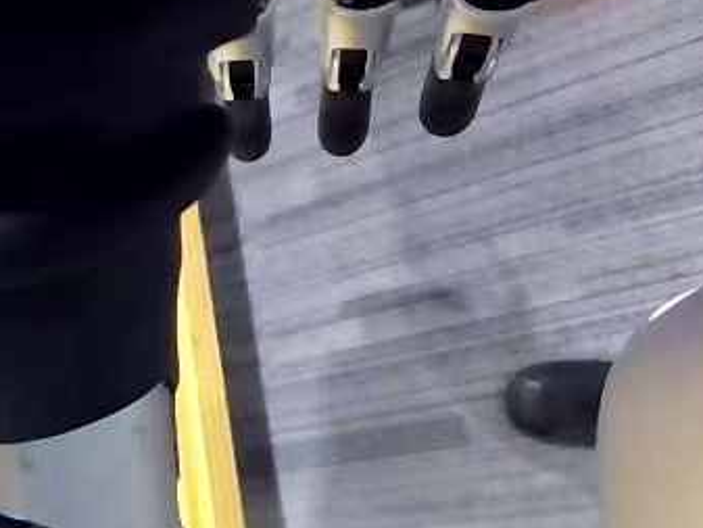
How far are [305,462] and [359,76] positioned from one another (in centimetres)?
52.6

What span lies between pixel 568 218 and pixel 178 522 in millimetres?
591

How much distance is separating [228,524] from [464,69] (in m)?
0.40

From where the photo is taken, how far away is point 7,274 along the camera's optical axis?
1.83 inches

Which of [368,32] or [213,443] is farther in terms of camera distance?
[213,443]

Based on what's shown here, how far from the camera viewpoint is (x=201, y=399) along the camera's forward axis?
1.537 ft

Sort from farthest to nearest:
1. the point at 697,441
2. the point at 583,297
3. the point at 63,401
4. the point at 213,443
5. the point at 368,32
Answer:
the point at 583,297, the point at 213,443, the point at 368,32, the point at 697,441, the point at 63,401

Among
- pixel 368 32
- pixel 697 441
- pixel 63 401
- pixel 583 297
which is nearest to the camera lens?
pixel 63 401

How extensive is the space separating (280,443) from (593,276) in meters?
0.34

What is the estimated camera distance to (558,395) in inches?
22.86

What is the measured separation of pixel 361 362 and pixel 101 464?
593 millimetres

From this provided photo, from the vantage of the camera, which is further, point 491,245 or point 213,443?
point 491,245

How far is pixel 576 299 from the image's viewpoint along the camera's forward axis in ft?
1.99

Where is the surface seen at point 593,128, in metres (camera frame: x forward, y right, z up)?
(0.627, 0.215, 0.123)

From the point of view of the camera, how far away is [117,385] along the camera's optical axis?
57 mm

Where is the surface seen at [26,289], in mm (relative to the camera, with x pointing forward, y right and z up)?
(48, -26, -2)

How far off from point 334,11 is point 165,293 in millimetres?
120

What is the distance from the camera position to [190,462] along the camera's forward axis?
1.495 feet

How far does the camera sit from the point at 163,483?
0.224 feet

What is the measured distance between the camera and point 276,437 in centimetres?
65.8

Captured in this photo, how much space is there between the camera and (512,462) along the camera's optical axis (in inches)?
23.50

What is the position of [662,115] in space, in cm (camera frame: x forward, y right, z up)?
(61.5, 26.7, 12.9)

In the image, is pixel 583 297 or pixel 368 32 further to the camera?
pixel 583 297
